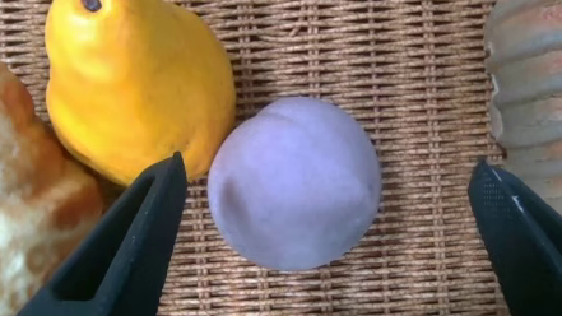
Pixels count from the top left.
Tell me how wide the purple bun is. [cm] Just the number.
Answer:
6.6
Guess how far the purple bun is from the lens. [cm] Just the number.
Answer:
14.4
